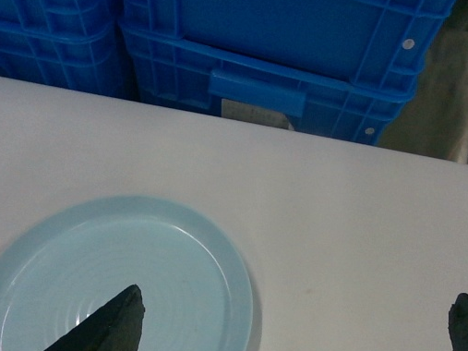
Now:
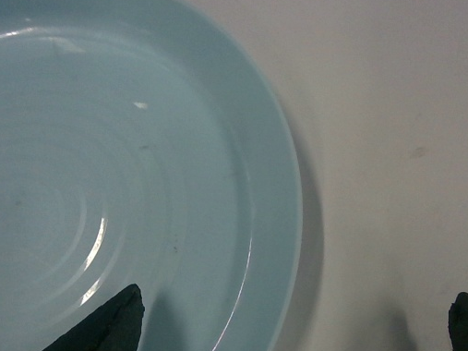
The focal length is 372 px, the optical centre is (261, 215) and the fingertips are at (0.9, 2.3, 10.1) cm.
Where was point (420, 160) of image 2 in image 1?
[308, 294]
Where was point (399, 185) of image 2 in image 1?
[298, 305]
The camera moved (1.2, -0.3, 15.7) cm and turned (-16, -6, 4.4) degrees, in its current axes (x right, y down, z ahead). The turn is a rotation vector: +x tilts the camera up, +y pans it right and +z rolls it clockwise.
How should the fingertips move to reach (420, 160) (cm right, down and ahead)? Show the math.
Match in image 1: (308, 294)
Lens distortion: small
Corrected for the turn = (308, 294) rotated by (16, 6, -4.4) degrees = (349, 184)
Shift in x = 349 - 420 = -71 px
Pixels from centre = 349 - 261 = 88 px
Depth = (focal length * move right - pixels from centre * move ahead) / shift = (372 * 1.2 - 88 * 15.7) / (-71) = (446.4 - 1381.6) / (-71) = -935.2 / (-71) = 13.2 cm
Right of the camera = (x - centre x) * depth / focal length = (420 - 261) * 13.2 / 372 = 5.6 cm
Down from the camera = (y - centre y) * depth / focal length = (160 - 215) * 13.2 / 372 = -2.0 cm
Offset = (right, down, depth) - fingertips = (5.6, -2.0, 13.2) - (0.9, 2.3, 10.1) = (4.7, -4.3, 3.1) cm
Between the fingers? no
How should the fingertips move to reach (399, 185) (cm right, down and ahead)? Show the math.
Match in image 1: (298, 305)
Lens distortion: small
Corrected for the turn = (298, 305) rotated by (16, 6, -4.4) degrees = (339, 195)
Shift in x = 339 - 399 = -60 px
Pixels from centre = 339 - 261 = 78 px
Depth = (focal length * move right - pixels from centre * move ahead) / shift = (372 * 1.2 - 78 * 15.7) / (-60) = (446.4 - 1224.6) / (-60) = -778.2 / (-60) = 13.0 cm
Right of the camera = (x - centre x) * depth / focal length = (399 - 261) * 13.0 / 372 = 4.8 cm
Down from the camera = (y - centre y) * depth / focal length = (185 - 215) * 13.0 / 372 = -1.0 cm
Offset = (right, down, depth) - fingertips = (4.8, -1.0, 13.0) - (0.9, 2.3, 10.1) = (3.9, -3.3, 2.9) cm
Between the fingers? no
